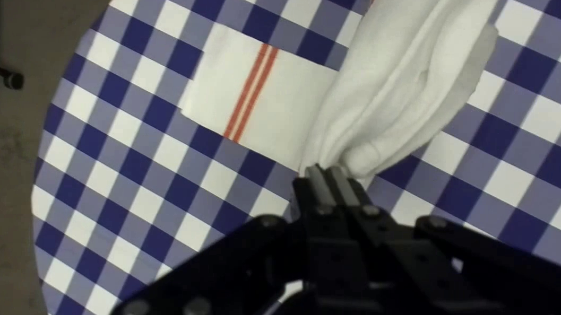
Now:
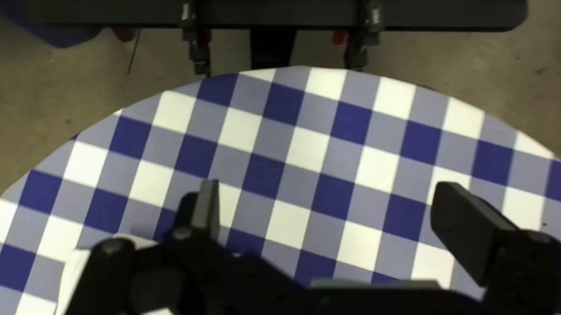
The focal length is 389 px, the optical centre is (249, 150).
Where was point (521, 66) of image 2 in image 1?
out of view
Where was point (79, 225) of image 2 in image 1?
[189, 12]
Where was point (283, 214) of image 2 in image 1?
[356, 25]
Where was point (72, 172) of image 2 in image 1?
out of view
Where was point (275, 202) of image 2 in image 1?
[352, 14]
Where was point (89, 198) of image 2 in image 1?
out of view
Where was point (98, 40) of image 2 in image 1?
out of view
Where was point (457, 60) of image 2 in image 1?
out of view
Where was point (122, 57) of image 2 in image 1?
out of view
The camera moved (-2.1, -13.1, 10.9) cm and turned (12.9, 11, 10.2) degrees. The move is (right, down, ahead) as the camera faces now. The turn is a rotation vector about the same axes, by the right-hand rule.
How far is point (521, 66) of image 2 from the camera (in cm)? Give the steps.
In image 1: out of view, so can't triangulate
Estimated depth ≈ 128.7 cm
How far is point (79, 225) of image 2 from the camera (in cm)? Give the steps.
In image 1: (189, 12)
Lens distortion: small
Corrected for the turn = (189, 12) rotated by (-12.9, -11, -10.2) degrees = (98, 119)
Shift in y = 119 - 225 = -106 px
Pixels from centre = 119 - 150 = -31 px
Depth = (focal length * move down - pixels from centre * move ahead) / shift = (389 * (-13.1) - (-31) * 10.9) / (-106) = (-5095.9 - (-337.9)) / (-106) = -4758 / (-106) = 44.9 cm
